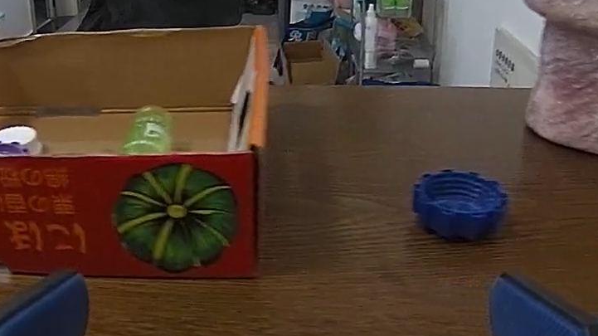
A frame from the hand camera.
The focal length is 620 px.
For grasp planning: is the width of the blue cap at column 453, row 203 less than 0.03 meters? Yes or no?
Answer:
no
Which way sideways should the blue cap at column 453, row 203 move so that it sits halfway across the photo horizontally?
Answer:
left
